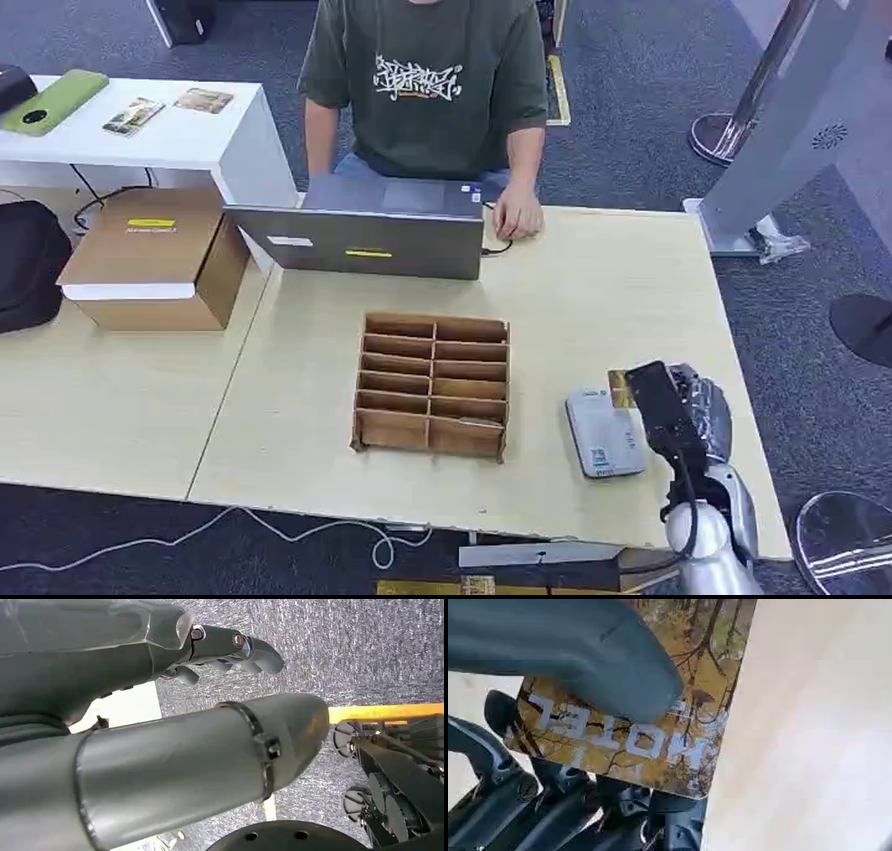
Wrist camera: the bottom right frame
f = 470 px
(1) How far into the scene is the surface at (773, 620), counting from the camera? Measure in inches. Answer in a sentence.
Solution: The surface at (773, 620) sits 9.9 in from the camera.
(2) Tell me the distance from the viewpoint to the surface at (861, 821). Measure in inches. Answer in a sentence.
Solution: In camera coordinates, the surface at (861, 821) has a depth of 15.2 in.
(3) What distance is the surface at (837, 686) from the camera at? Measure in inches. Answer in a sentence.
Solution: The estimated depth of the surface at (837, 686) from the camera is 11.6 in.
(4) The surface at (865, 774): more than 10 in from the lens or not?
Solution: Yes.
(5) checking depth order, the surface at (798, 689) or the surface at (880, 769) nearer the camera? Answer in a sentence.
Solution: Of the surface at (798, 689) and the surface at (880, 769), nearest the camera position is the surface at (798, 689).
